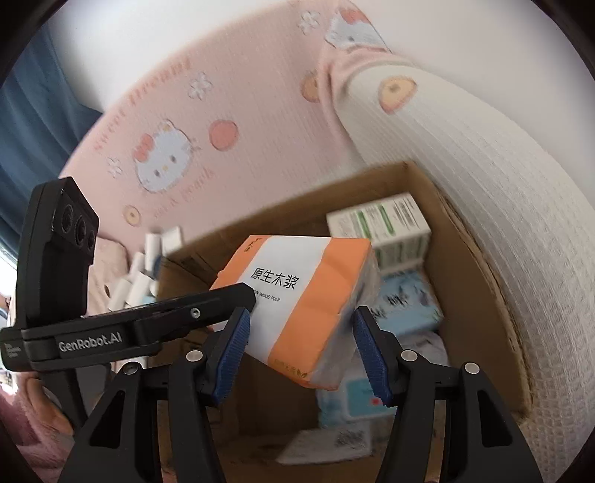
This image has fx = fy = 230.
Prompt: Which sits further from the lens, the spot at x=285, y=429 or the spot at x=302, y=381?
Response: The spot at x=285, y=429

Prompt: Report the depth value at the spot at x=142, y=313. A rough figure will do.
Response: 94mm

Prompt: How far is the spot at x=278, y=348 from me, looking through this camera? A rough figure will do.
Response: 111mm

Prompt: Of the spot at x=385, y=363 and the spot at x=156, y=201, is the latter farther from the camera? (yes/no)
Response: Yes

